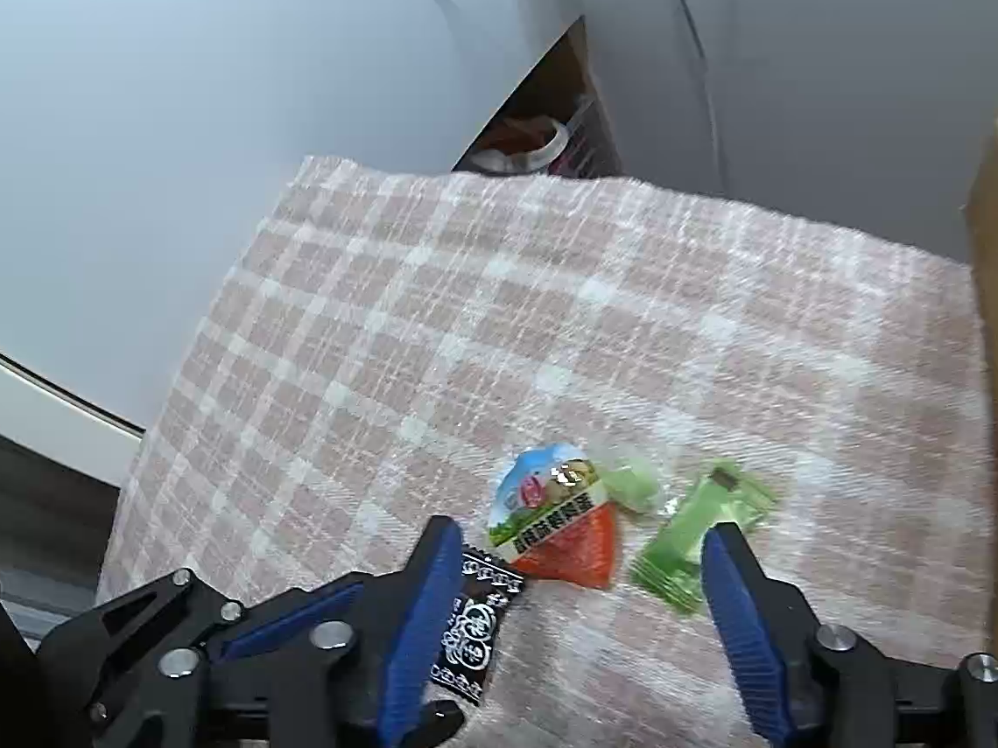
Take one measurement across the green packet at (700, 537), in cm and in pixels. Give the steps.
True size ~ 4.4 cm
Edge pixels: (657, 594), (747, 476)
Size in pixels = sqrt((747 - 657)**2 + (594 - 476)**2) = 148 px
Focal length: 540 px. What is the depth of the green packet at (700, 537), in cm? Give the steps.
Distance from the camera = focal length * true size / size in pixels = 540 * 4.4 / 148 = 16.1 cm
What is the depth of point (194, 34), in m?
0.208
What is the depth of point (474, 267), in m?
0.223
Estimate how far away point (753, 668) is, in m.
0.078
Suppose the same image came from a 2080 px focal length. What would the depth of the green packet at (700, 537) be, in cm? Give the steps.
Distance from the camera = focal length * true size / size in pixels = 2080 * 4.4 / 148 = 61.8 cm
